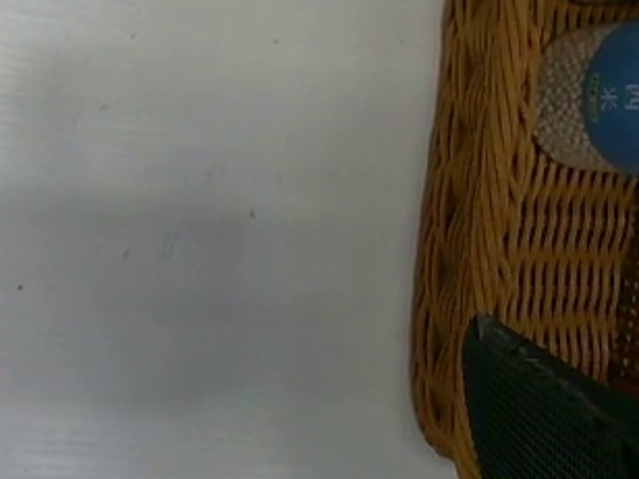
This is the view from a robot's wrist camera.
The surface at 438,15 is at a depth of 33.0 centimetres.
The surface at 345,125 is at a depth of 32.3 centimetres.
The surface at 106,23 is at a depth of 28.6 centimetres.
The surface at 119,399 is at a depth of 30.8 centimetres.
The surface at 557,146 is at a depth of 33.0 centimetres.
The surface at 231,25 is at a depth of 30.1 centimetres.
